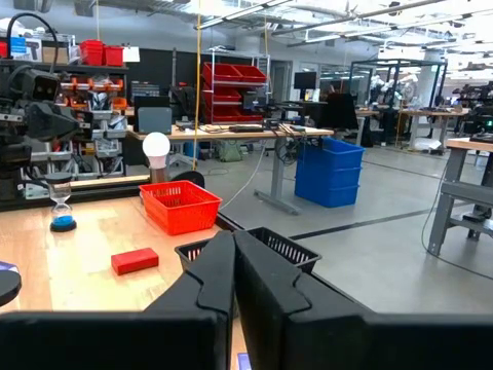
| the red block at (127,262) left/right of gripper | Left |
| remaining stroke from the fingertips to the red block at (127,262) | 11.9 inches |
